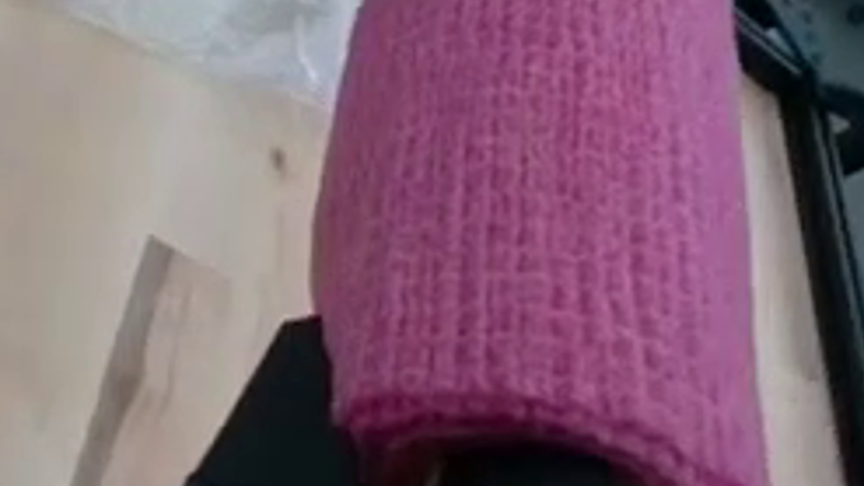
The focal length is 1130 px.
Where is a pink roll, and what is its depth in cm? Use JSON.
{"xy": [533, 194], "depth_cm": 9.2}
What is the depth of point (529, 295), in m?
0.086
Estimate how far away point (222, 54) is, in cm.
40.6
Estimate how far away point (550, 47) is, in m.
0.101
